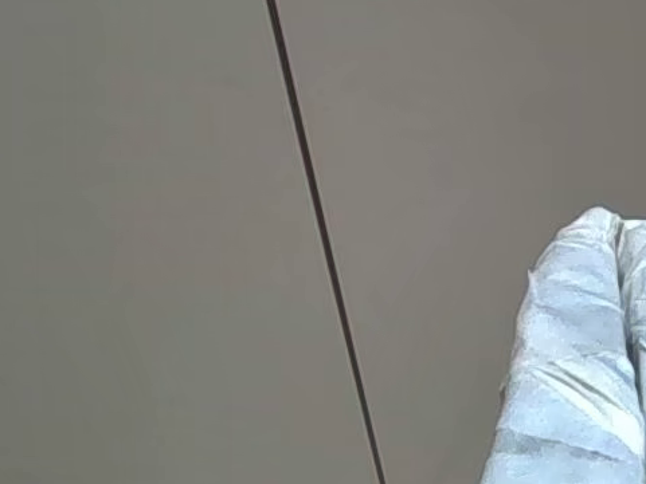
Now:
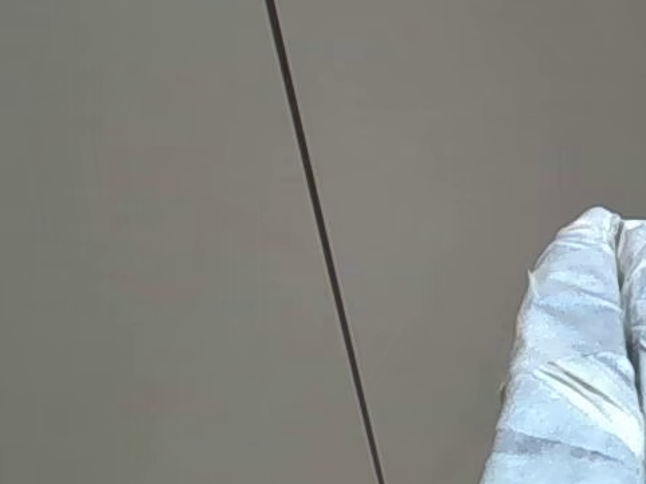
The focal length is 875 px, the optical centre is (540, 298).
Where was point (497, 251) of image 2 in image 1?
[498, 251]
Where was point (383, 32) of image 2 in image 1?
[384, 32]
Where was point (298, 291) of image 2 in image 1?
[299, 291]
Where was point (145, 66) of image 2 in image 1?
[146, 66]
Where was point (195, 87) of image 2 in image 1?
[196, 87]
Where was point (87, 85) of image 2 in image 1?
[88, 85]
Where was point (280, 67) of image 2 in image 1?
[280, 67]
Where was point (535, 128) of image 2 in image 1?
[536, 128]
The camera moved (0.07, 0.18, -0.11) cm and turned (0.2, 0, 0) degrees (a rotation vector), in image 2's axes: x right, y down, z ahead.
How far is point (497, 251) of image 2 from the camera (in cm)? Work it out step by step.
Same point in image 1: (498, 251)
Lens distortion: small
Corrected for the turn = (498, 251) rotated by (-0.2, 0, 0) degrees = (498, 254)
Parallax in y = 254 − 251 = 3 px, too small to triangulate
Depth ≈ 50.5 cm
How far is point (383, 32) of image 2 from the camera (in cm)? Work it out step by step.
Same point in image 1: (384, 32)
Lens distortion: small
Corrected for the turn = (384, 32) rotated by (-0.2, 0, 0) degrees = (384, 35)
Parallax in y = 35 − 32 = 3 px, too small to triangulate
Depth ≈ 40.7 cm
